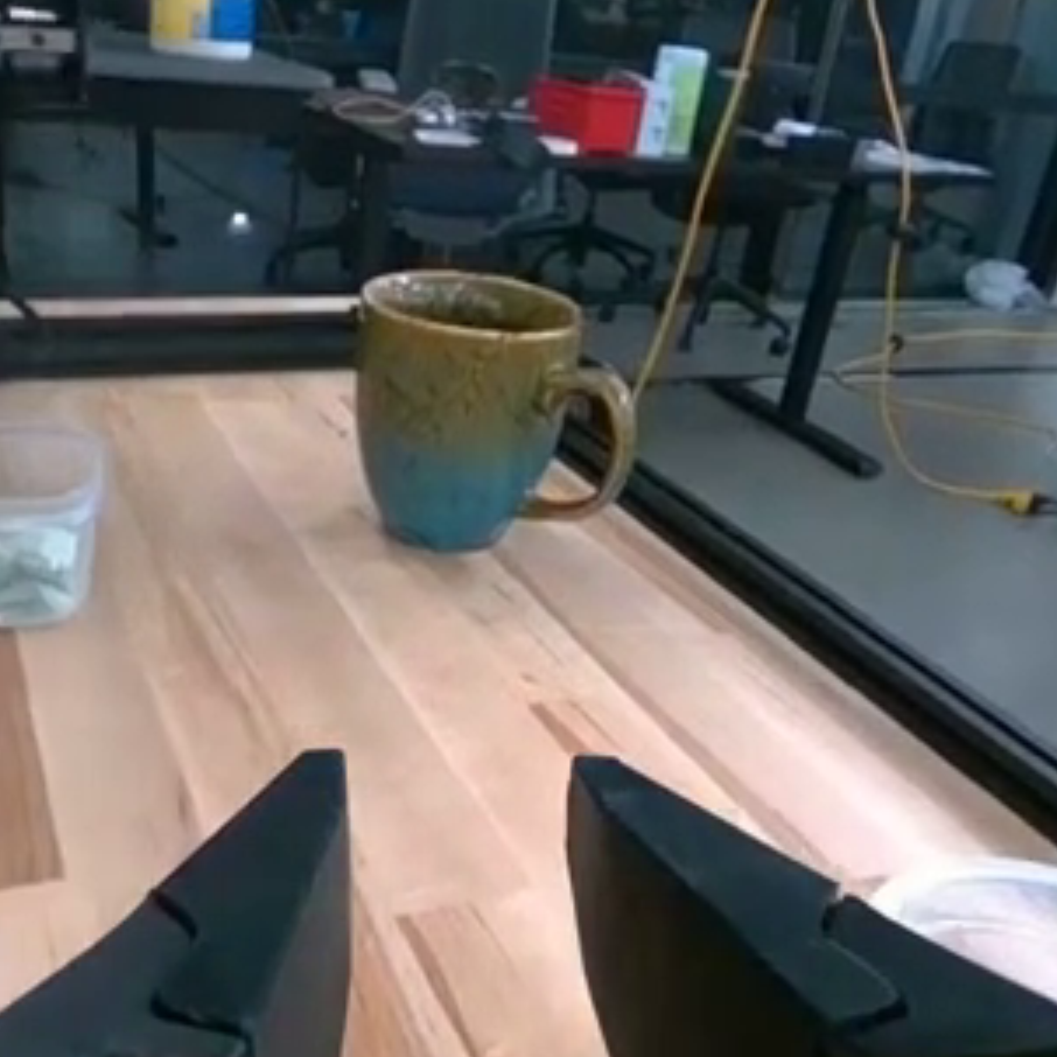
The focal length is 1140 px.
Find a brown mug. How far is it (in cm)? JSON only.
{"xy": [477, 411], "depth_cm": 48.9}
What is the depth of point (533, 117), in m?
2.584
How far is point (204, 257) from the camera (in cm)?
358.0
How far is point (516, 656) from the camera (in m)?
0.466
